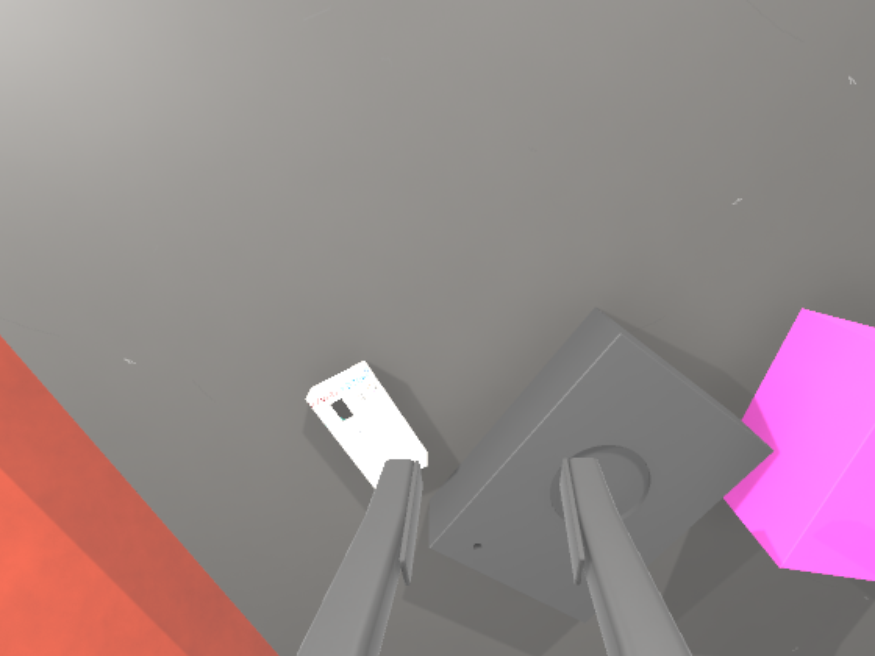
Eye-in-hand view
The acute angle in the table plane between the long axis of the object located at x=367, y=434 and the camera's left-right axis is 61 deg.
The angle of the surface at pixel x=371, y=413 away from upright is 90 deg.
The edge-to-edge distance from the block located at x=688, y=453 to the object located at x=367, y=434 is 2.0 centimetres.
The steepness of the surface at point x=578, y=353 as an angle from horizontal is 90 deg.
